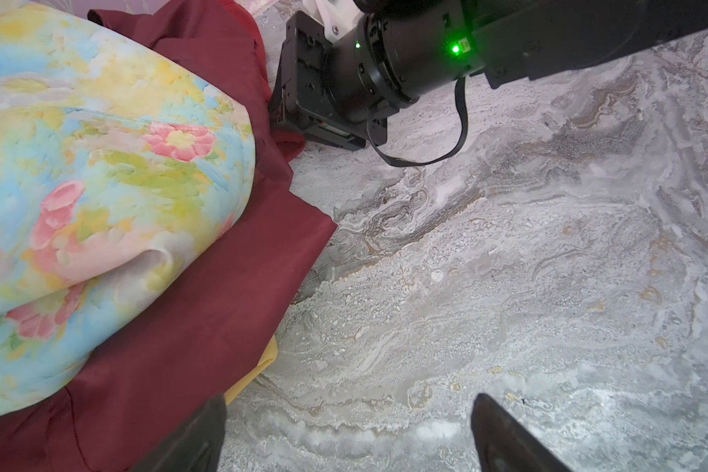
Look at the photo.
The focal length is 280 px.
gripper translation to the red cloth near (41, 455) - left 19.5 centimeters, down 10.4 centimeters, forward 4.7 centimeters
